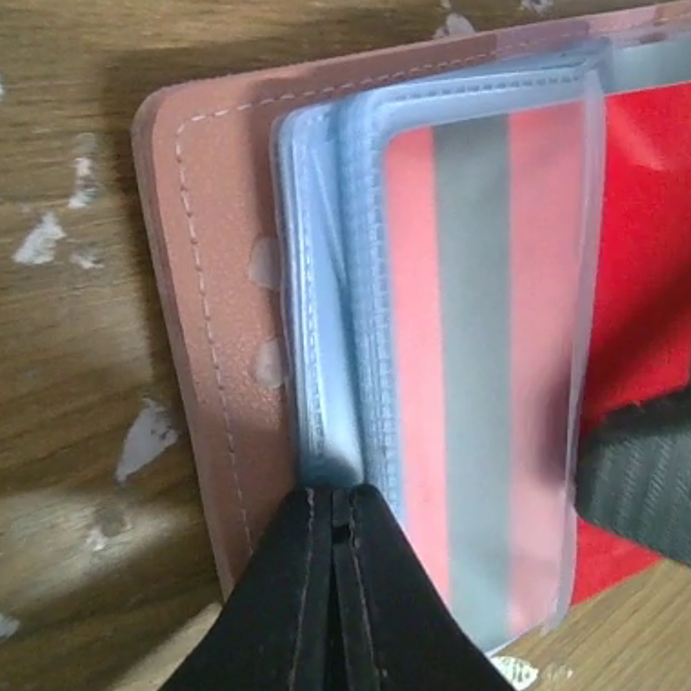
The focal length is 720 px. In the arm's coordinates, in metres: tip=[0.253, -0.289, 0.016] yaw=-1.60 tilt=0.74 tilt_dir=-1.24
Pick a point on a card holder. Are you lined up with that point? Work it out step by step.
Card holder: at (204, 342)
Going straight down, the gripper lands at: (300, 511)
Gap right in the picture ≈ -0.017 m
Gap up in the picture ≈ 0.030 m
Picture right, in the arm's axes = (cos(yaw), sin(yaw)) = (cos(-1.60), sin(-1.60)) = (-0.029, -1.000)
Picture up, in the arm's axes = (-sin(yaw), cos(yaw)) = (1.000, -0.029)
Move = gap right × picture right + gap up × picture up = -0.017 × (-0.029, -1.000) + 0.030 × (1.000, -0.029) = (0.030, 0.016) m
New position = tip + move = (0.253, -0.289) + (0.030, 0.016) = (0.283, -0.273) m
Distance to move = √(0.030² + 0.016²) = 0.034 m
Lined up (within 0.02 m)? 0.034 ≥ 0.02, so no
